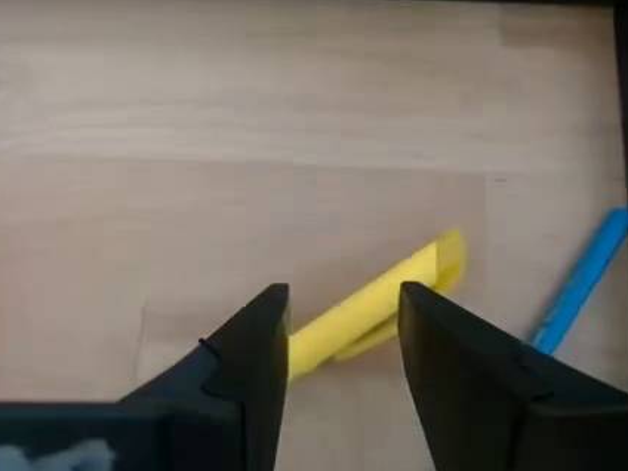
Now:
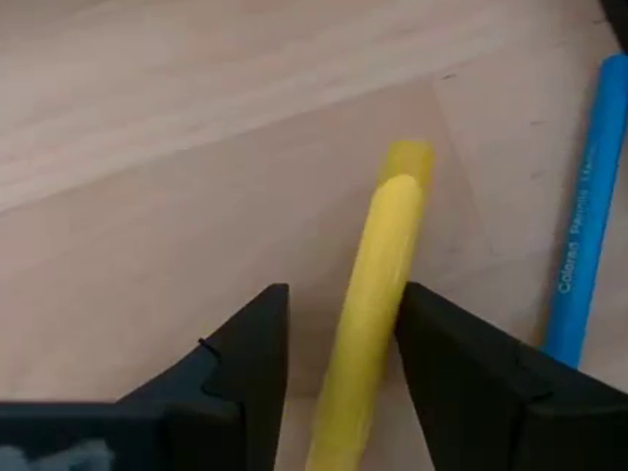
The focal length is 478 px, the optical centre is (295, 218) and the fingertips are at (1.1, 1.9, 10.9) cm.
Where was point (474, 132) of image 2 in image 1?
[503, 227]
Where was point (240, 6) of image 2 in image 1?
[366, 78]
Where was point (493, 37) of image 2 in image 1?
[541, 164]
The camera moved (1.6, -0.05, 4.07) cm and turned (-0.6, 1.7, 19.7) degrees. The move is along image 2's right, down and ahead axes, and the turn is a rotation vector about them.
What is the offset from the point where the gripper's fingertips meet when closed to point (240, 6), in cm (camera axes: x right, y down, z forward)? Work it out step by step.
Same point in image 1: (366, 78)
Lens distortion: small
Without the rotation = (366, 78) rotated by (0.6, -1.7, -19.7) degrees = (300, 60)
Disparity in x = 300 - 240 = 60 px
Pixels from centre = 300 - 295 = 5 px
Depth = (focal length * move right - pixels from centre * move ahead) / disparity = (478 * 1.6 - 5 * 4.07) / 60 = (764.8 - 20.35) / 60 = 744.45 / 60 = 12.4 cm
Right of the camera = (x - centre x) * depth / focal length = (240 - 295) * 12.4 / 478 = -1.4 cm
Down from the camera = (y - centre y) * depth / focal length = (6 - 218) * 12.4 / 478 = -5.5 cm
Offset = (right, down, depth) - fingertips = (-1.4, -5.5, 12.4) - (1.1, 1.9, 10.9) = (-2.5, -7.4, 1.5) cm
Between the fingers? no
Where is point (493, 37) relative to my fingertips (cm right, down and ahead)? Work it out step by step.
Same point in image 1: (541, 164)
Lens distortion: small
Without the rotation = (541, 164) rotated by (0.6, -1.7, -19.7) degrees = (491, 83)
Disparity in y = 83 - 37 = 46 px
Pixels from centre = 83 - 218 = -135 px
Depth = (focal length * move down - pixels from centre * move ahead) / disparity = (478 * (-0.05) - (-135) * 4.07) / 46 = (-23.9 - (-549.45)) / 46 = 525.55 / 46 = 11.4 cm
Right of the camera = (x - centre x) * depth / focal length = (493 - 295) * 11.4 / 478 = 4.7 cm
Down from the camera = (y - centre y) * depth / focal length = (37 - 218) * 11.4 / 478 = -4.3 cm
Offset = (right, down, depth) - fingertips = (4.7, -4.3, 11.4) - (1.1, 1.9, 10.9) = (3.6, -6.2, 0.5) cm
Between the fingers? no
